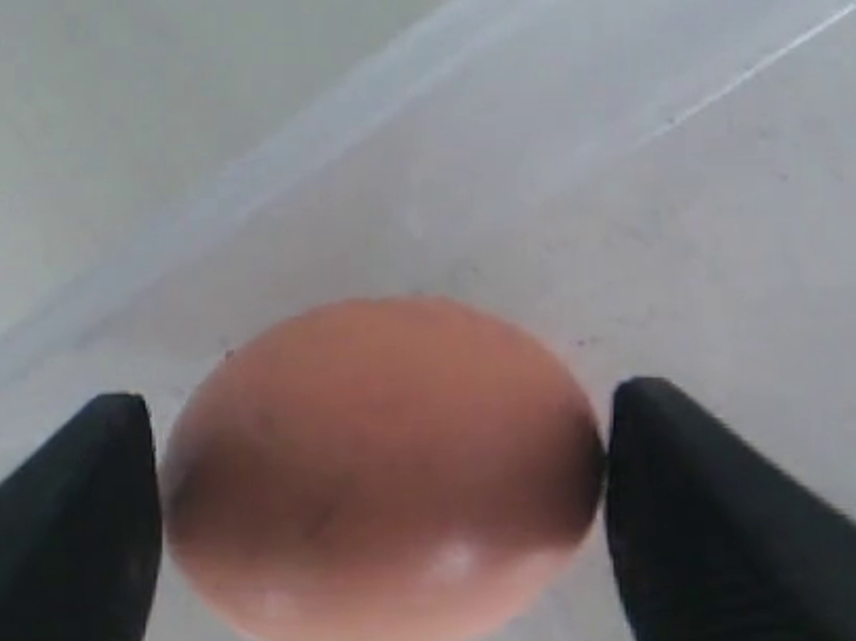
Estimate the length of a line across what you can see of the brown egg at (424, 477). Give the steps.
Physical span: about 5.0 cm
Opposite edges: (165, 489), (601, 470)
Span in the image = sqrt((601 - 165)^2 + (489 - 470)^2) = 436 px
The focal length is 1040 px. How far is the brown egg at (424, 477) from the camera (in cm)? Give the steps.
Depth = focal length * physical span / span in the image = 1040 * 5.0 / 436 = 11.9 cm
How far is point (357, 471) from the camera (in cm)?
10.9
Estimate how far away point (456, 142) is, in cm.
15.9
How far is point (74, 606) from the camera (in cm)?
9.2
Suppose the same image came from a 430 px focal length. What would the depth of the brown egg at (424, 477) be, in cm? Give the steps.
Depth = focal length * physical span / span in the image = 430 * 5.0 / 436 = 4.9 cm
